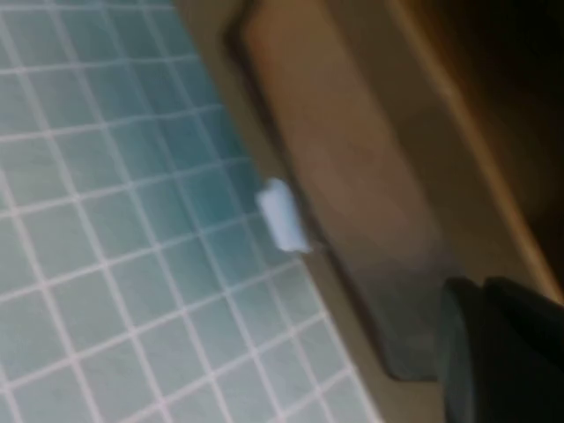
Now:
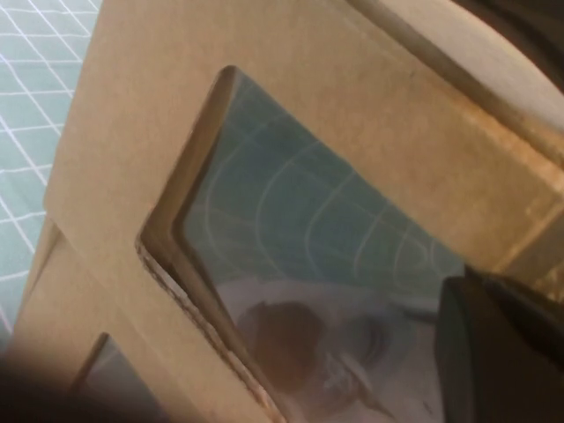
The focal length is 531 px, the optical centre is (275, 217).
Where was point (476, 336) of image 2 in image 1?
on the gripper
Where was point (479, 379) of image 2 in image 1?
on the gripper
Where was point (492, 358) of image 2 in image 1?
on the gripper
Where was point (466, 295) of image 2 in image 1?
on the gripper
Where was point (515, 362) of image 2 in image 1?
on the gripper
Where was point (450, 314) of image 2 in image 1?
on the gripper
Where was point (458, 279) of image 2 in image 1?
on the gripper
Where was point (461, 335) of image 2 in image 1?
on the gripper
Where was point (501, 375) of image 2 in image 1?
on the gripper
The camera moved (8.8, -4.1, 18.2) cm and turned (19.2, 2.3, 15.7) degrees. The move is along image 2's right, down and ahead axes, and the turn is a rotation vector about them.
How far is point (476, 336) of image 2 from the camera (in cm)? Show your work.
In image 1: it moves with the camera, so can't triangulate
Estimated depth ≈ 8.4 cm
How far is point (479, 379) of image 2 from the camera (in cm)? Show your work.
In image 1: it moves with the camera, so can't triangulate
Estimated depth ≈ 6.7 cm
